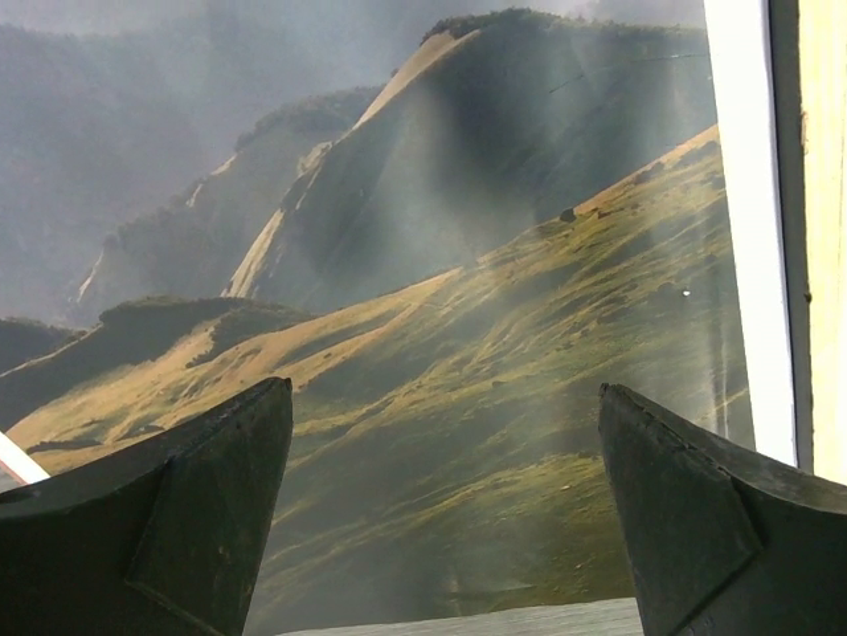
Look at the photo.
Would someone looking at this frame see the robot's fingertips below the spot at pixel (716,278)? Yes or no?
yes
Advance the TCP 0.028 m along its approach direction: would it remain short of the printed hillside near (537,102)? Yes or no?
yes
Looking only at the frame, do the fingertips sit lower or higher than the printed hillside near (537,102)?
lower
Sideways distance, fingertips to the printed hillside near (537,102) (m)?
right by 0.02
